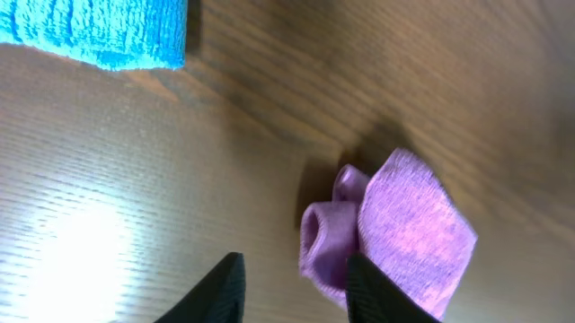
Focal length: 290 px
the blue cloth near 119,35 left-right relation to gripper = left
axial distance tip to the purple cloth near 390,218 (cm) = 10
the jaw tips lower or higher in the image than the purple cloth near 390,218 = lower
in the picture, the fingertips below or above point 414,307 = above
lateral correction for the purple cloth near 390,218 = right
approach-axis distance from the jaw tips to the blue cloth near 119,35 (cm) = 8
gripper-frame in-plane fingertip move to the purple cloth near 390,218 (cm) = 7 right, then 6 down
